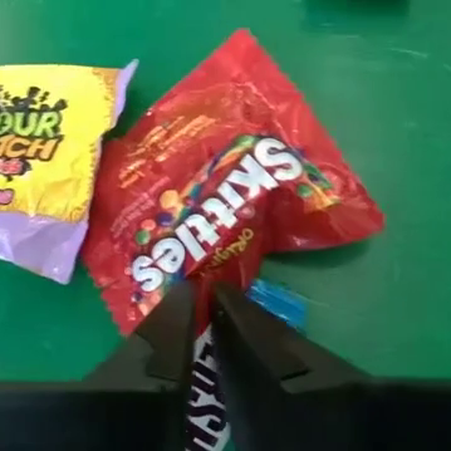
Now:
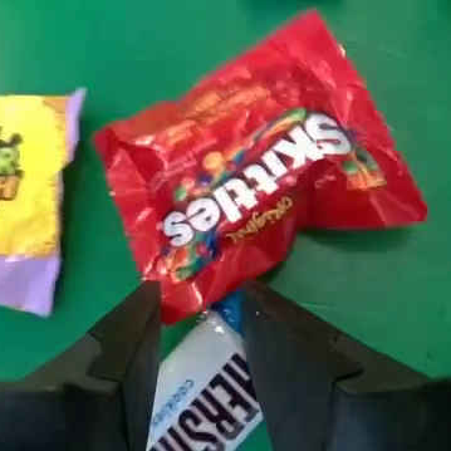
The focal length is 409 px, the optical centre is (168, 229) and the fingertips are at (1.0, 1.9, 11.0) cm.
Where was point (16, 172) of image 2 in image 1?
[57, 136]
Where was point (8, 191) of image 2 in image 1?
[45, 152]
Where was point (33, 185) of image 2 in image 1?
[71, 149]
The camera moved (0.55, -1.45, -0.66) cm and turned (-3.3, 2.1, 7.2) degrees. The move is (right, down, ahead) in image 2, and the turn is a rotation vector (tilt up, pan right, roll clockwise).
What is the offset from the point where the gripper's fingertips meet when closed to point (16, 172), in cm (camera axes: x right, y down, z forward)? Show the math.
Same point in image 1: (57, 136)
Lens distortion: small
Corrected for the turn = (57, 136) rotated by (3.3, -2.1, -7.2) degrees = (26, 126)
Disparity in y = 126 - 172 = -46 px
Pixels from centre = 126 - 229 = -103 px
Depth = (focal length * move down - pixels from centre * move ahead) / disparity = (409 * (-1.45) - (-103) * (-0.66)) / (-46) = (-593.05 - 67.98) / (-46) = -661.03 / (-46) = 14.4 cm
Right of the camera = (x - centre x) * depth / focal length = (16 - 168) * 14.4 / 409 = -5.4 cm
Down from the camera = (y - centre y) * depth / focal length = (172 - 229) * 14.4 / 409 = -2.0 cm
From the fingertips = (right, down, depth) - fingertips = (-5.4, -2.0, 14.4) - (1.0, 1.9, 11.0) = (-6.4, -3.9, 3.4) cm
Would closing now pinch that exact spot? no
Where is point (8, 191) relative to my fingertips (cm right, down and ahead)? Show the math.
Same point in image 1: (45, 152)
Lens distortion: small
Corrected for the turn = (45, 152) rotated by (3.3, -2.1, -7.2) degrees = (17, 144)
Disparity in y = 144 - 191 = -47 px
Pixels from centre = 144 - 229 = -85 px
Depth = (focal length * move down - pixels from centre * move ahead) / disparity = (409 * (-1.45) - (-85) * (-0.66)) / (-47) = (-593.05 - 56.1) / (-47) = -649.15 / (-47) = 13.8 cm
Right of the camera = (x - centre x) * depth / focal length = (8 - 168) * 13.8 / 409 = -5.4 cm
Down from the camera = (y - centre y) * depth / focal length = (191 - 229) * 13.8 / 409 = -1.3 cm
From the fingertips = (right, down, depth) - fingertips = (-5.4, -1.3, 13.8) - (1.0, 1.9, 11.0) = (-6.4, -3.2, 2.8) cm
Would closing now pinch that exact spot? no
